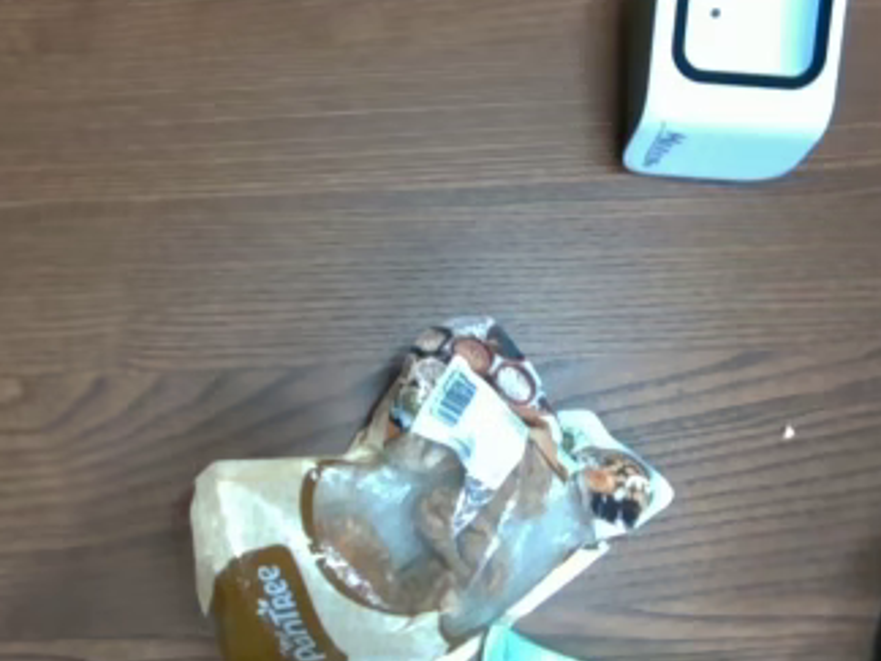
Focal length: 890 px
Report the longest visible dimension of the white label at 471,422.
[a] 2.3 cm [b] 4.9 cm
[b]
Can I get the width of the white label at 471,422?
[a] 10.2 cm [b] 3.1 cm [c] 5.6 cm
[b]
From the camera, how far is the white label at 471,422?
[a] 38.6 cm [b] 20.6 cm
[a]
